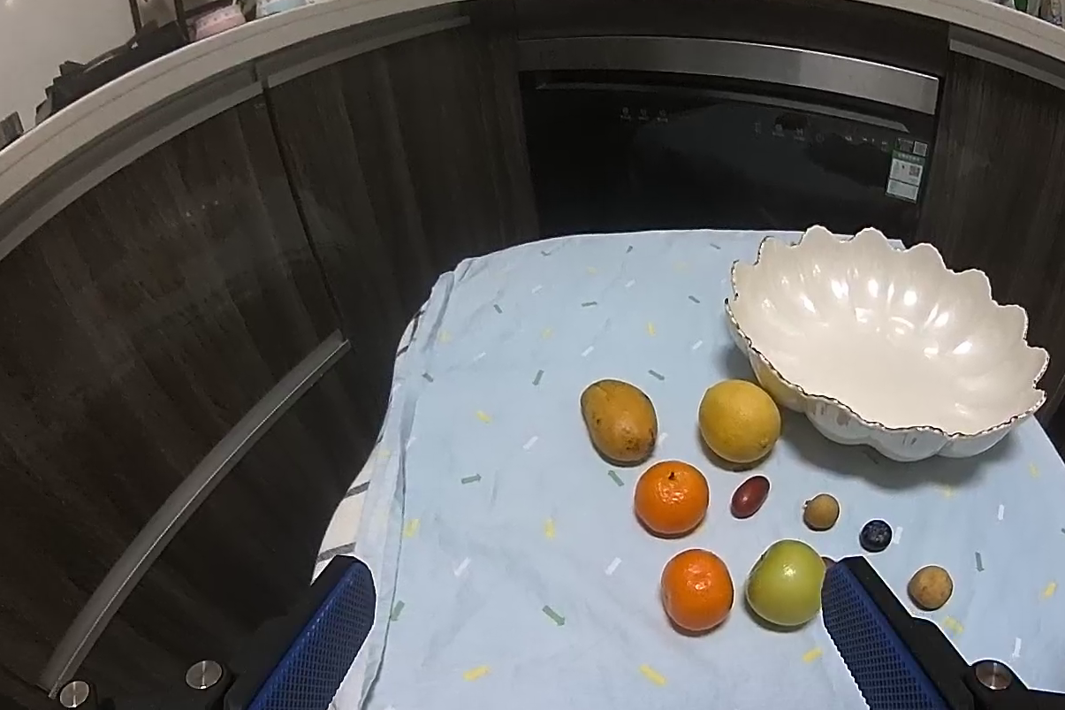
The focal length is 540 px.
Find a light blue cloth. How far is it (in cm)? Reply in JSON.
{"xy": [515, 689], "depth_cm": 26.8}
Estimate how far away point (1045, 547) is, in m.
0.286
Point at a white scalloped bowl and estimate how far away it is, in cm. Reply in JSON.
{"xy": [994, 344], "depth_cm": 39.6}
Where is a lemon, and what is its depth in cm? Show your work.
Location: (738, 421)
Opposite edges: (706, 390), (769, 453)
Span in pixels = √((769 - 706)² + (453 - 390)²) = 89 px
Physical span ≈ 6.1 cm
Depth = focal length × physical span / span in pixels = 540 × 6.1 / 89 = 37.0 cm
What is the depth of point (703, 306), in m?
0.511
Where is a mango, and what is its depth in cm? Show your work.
Location: (619, 418)
Opposite edges: (589, 433), (654, 409)
Span in pixels = √((654 - 589)² + (433 - 409)²) = 69 px
Physical span ≈ 4.9 cm
Depth = focal length × physical span / span in pixels = 540 × 4.9 / 69 = 38.3 cm
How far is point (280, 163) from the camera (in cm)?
46.0
